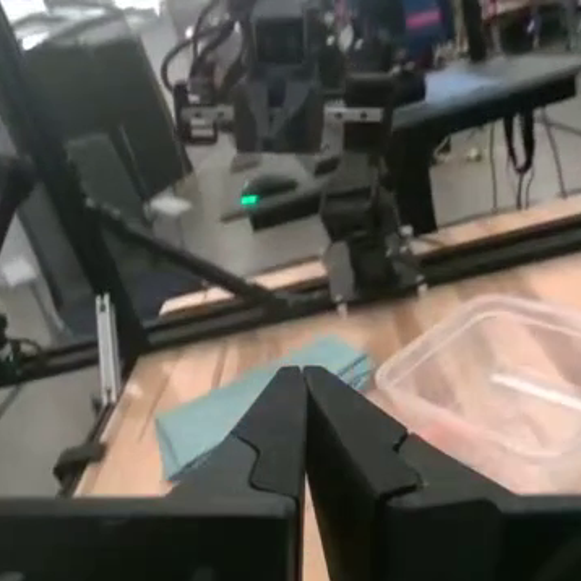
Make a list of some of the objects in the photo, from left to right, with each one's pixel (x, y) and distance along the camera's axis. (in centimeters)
1. teal cloth: [189, 432]; 55.1 cm
2. black computer mouse: [263, 185]; 112.5 cm

